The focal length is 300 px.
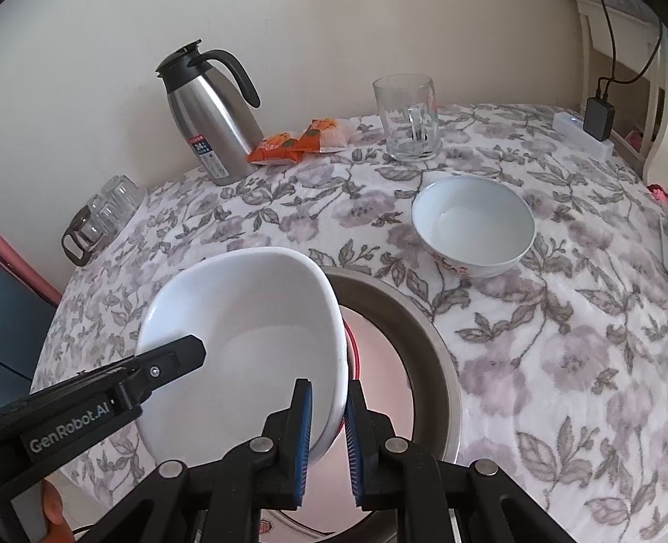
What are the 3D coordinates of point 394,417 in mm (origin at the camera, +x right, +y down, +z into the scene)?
(37, 85, 157)

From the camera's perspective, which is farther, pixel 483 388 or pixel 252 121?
pixel 252 121

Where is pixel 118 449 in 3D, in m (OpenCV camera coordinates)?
(-0.272, 0.213, 0.247)

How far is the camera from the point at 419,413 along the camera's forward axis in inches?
6.02

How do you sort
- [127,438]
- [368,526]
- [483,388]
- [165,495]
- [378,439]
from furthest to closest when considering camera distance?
1. [127,438]
2. [483,388]
3. [368,526]
4. [378,439]
5. [165,495]

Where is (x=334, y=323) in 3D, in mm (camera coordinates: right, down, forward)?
(0, 20, 114)

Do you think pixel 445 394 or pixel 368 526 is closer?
pixel 368 526

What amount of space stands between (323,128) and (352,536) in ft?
1.655

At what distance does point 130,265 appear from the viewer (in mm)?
471

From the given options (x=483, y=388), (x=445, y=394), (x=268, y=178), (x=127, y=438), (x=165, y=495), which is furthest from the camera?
(x=268, y=178)

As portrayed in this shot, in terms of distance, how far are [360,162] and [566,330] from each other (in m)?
0.339

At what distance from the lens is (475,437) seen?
0.581 ft

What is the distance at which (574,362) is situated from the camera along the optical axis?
18.0 cm

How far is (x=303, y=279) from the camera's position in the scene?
136 mm

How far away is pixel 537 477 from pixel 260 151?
55.5cm

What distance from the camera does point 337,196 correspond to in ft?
1.256

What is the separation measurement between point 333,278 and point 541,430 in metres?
0.208

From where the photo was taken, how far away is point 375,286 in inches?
8.50

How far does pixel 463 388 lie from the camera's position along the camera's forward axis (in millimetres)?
202

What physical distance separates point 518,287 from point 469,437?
141 millimetres

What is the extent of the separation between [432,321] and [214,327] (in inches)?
6.98

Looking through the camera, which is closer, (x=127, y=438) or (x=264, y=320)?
(x=264, y=320)

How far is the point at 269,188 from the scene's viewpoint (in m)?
0.425
